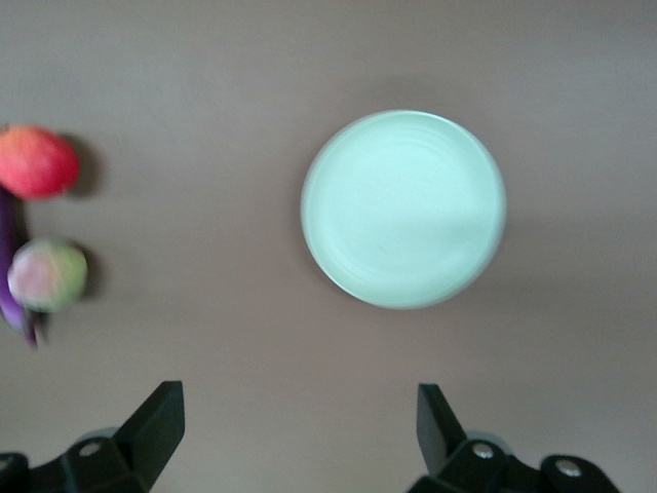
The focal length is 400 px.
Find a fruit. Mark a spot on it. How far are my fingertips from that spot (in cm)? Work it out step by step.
Where the fingertips would meet: at (305, 392), depth ≈ 16.4 cm
Fruit: at (39, 166), depth ≈ 41.6 cm
Ahead = object depth - fingertip depth = 41.6 - 16.4 = 25.2 cm
Right of the fingertips ≈ -29.8 cm
Down from the fingertips ≈ -14.6 cm
Straight-line distance = √(ahead² + right² + down²) = √(25.2² + (-29.8)² + (-14.6)²) = 41.7 cm
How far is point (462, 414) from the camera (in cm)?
53.4
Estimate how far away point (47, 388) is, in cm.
54.8
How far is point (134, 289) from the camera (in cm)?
51.2
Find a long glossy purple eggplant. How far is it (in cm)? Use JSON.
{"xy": [18, 317], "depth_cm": 49.8}
